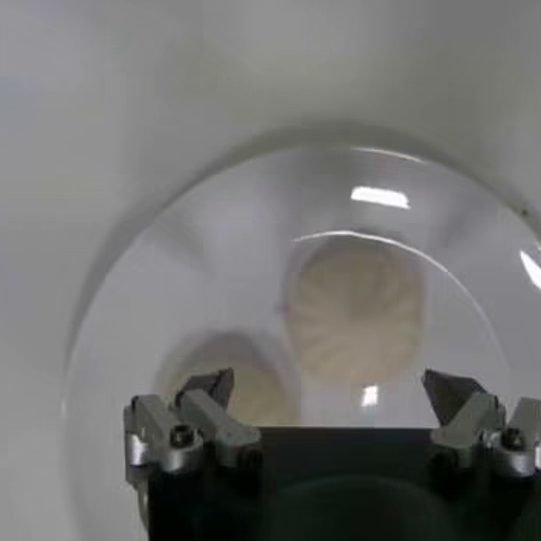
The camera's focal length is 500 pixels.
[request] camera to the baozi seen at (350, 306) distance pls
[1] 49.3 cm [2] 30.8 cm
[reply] 2
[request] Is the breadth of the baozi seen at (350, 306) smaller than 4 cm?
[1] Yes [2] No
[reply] 2
